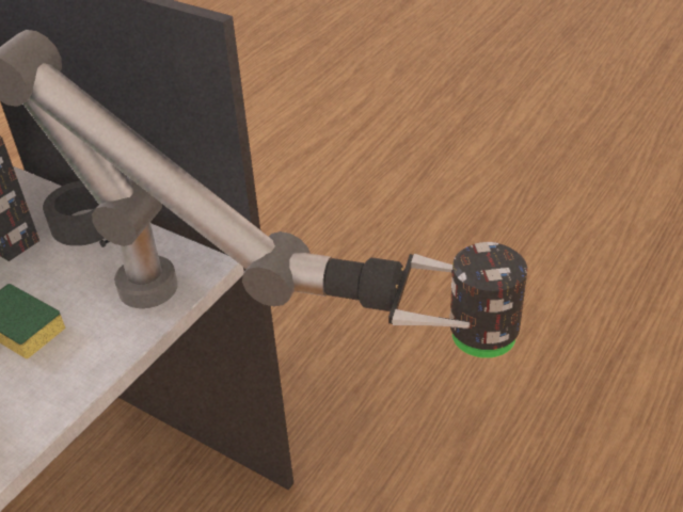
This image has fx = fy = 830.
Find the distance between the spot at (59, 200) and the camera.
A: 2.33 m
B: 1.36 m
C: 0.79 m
B
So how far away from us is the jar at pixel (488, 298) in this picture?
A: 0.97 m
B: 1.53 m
A
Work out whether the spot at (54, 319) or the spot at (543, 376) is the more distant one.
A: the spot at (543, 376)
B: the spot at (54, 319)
A
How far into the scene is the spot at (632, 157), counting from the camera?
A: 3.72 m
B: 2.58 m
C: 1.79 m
B
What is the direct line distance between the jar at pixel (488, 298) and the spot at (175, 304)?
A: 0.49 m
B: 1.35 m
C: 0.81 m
A
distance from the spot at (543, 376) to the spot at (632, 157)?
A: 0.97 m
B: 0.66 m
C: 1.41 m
A
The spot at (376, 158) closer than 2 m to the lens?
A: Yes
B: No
B
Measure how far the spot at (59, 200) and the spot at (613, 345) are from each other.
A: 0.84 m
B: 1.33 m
B
